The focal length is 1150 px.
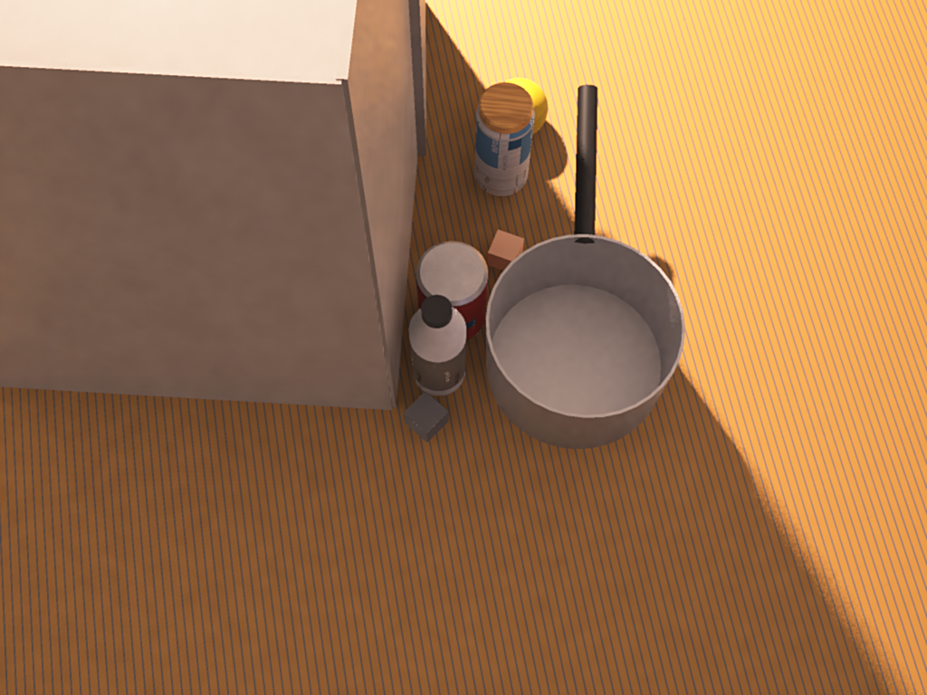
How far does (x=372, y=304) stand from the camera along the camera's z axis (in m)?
0.98

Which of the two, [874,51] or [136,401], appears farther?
[874,51]

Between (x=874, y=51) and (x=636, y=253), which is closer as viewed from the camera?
(x=636, y=253)

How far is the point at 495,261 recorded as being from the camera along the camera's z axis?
129.0 cm

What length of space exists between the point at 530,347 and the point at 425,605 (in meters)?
0.30

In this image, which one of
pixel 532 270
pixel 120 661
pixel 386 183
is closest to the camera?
pixel 386 183

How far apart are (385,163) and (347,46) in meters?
0.26

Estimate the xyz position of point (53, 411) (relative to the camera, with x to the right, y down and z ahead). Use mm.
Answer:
(-440, 69, 1237)

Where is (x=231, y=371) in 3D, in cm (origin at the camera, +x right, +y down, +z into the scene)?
(-23.3, 2.4, 115.7)

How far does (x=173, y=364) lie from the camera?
1148 millimetres

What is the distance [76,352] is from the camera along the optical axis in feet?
3.72

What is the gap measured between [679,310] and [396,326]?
11.32 inches

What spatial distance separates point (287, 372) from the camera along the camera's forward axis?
115.0 centimetres

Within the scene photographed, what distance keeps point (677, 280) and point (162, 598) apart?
652 millimetres

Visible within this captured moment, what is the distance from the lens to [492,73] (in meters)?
1.40

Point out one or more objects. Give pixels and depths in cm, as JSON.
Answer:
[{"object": "pot", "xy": [582, 325], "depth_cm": 127.4}, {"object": "bottle", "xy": [438, 346], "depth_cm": 112.8}]

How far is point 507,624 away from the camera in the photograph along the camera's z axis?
3.795 ft

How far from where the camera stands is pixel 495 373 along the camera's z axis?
1.17 metres
